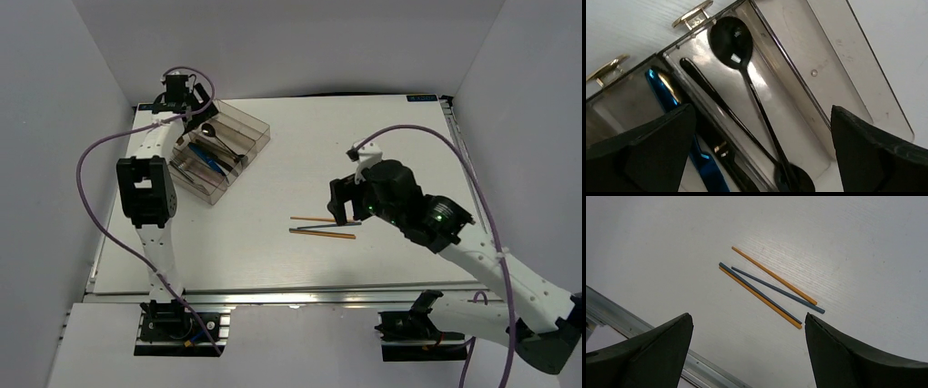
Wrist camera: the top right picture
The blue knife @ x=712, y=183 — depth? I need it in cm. 25 cm
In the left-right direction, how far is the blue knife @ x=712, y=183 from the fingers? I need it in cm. 6 cm to the left
